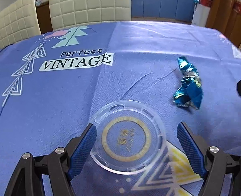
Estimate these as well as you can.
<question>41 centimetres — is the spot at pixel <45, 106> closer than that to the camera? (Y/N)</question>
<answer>Y</answer>
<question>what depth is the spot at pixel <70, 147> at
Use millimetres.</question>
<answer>The spot at pixel <70, 147> sits about 85 millimetres away.</answer>
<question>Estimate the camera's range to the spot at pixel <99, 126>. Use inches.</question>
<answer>Depth: 6.1 inches.</answer>
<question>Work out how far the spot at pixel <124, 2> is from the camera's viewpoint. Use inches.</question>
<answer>It's 17.1 inches away.</answer>
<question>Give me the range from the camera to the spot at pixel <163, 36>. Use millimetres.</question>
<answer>Looks like 286 millimetres.</answer>
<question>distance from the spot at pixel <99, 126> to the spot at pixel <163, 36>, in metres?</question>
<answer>About 0.267 metres apart.</answer>
